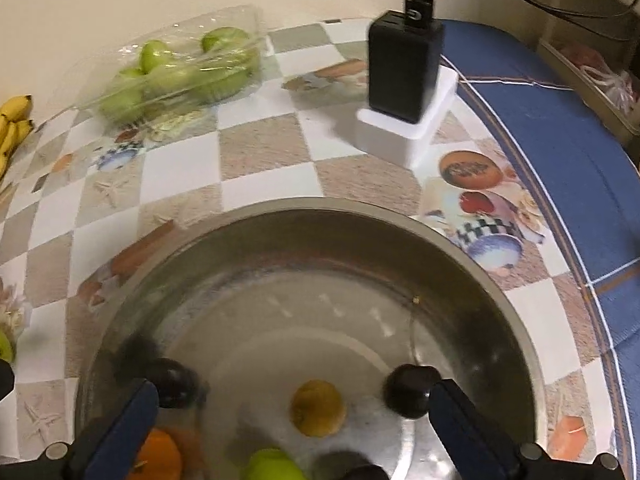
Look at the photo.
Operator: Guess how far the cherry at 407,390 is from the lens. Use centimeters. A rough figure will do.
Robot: Approximately 14 cm.
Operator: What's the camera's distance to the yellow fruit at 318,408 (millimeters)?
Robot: The camera is 136 mm from the yellow fruit at 318,408.
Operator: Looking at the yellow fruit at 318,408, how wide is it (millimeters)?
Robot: I'd put it at 26 mm.
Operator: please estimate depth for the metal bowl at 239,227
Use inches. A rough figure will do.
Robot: Maybe 7 in.
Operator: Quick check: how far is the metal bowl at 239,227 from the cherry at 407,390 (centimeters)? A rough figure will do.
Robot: About 12 cm apart.
